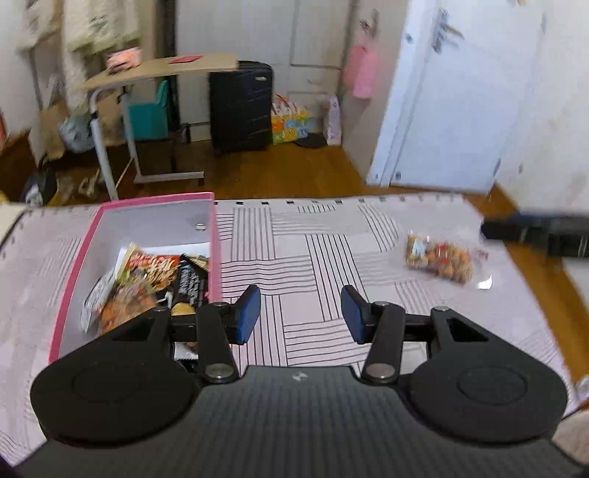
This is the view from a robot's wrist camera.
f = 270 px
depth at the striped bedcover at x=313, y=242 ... 50.6 cm
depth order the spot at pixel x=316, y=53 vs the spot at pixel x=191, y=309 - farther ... the spot at pixel x=316, y=53
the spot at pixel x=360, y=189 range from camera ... 147.6 cm
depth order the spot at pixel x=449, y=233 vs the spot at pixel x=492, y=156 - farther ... the spot at pixel x=492, y=156
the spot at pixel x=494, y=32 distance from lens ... 88.0 cm
